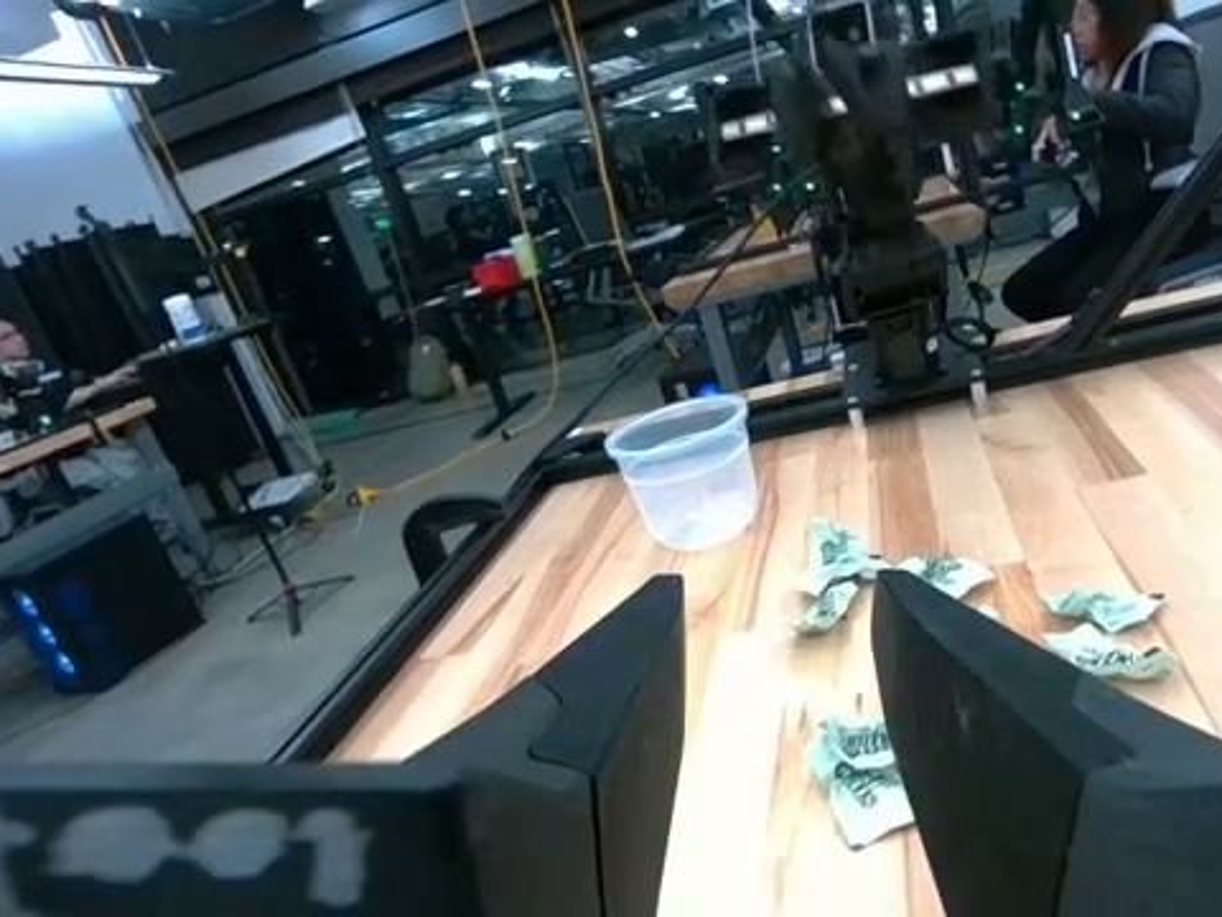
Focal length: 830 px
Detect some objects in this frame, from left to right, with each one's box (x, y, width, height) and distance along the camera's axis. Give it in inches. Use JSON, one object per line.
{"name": "black tripod", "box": [247, 507, 109, 130], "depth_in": 120.3}
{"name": "clear plastic cup", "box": [606, 395, 153, 155], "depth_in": 22.6}
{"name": "crumpled green paper", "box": [794, 520, 92, 114], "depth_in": 20.3}
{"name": "crumpled green paper", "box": [807, 716, 107, 132], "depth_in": 13.5}
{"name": "crumpled green paper", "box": [1044, 588, 119, 46], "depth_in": 15.3}

